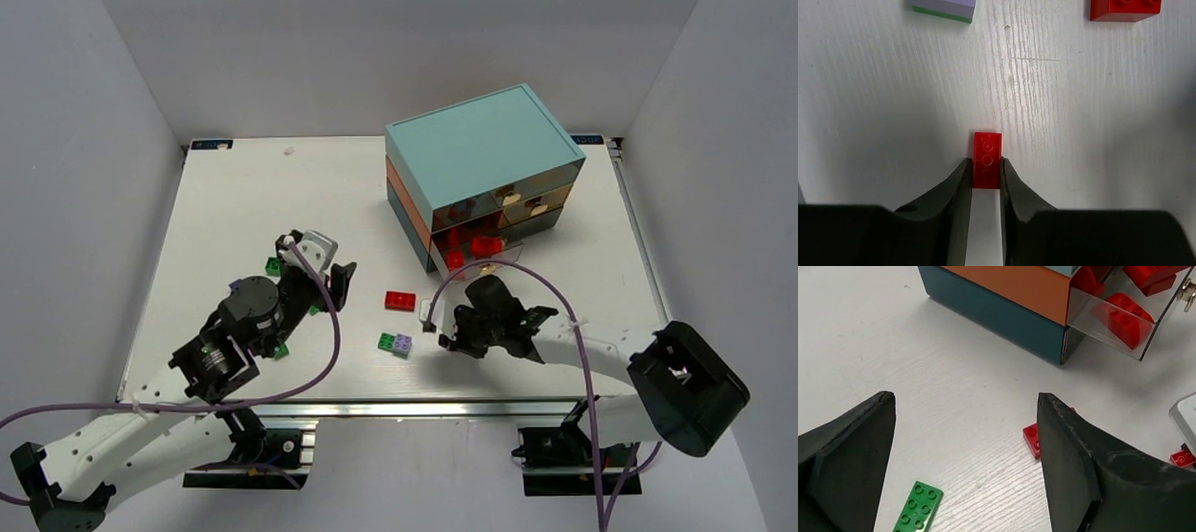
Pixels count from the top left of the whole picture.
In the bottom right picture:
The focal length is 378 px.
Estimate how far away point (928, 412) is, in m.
0.467
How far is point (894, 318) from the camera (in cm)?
55.8
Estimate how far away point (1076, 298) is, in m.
0.363
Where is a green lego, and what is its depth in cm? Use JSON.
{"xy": [916, 515], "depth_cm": 39.1}
